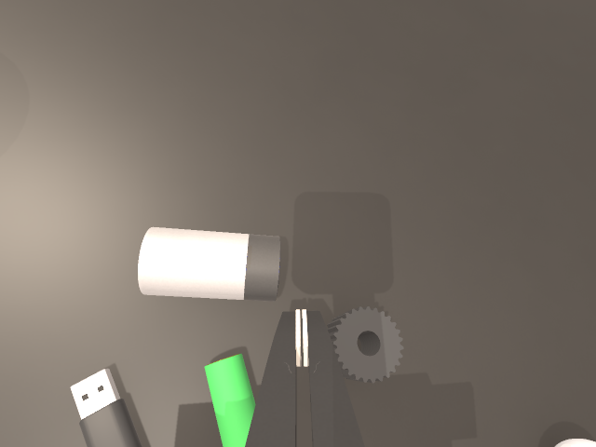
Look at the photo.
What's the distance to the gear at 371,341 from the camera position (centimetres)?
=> About 13.6 cm.
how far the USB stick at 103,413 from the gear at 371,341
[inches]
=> About 3.8 in.
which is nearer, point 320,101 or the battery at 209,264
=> The battery at 209,264.
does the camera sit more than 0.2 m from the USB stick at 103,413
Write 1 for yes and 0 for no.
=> 0
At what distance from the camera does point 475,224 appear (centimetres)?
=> About 17.6 cm.
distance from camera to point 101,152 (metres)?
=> About 0.163 m.
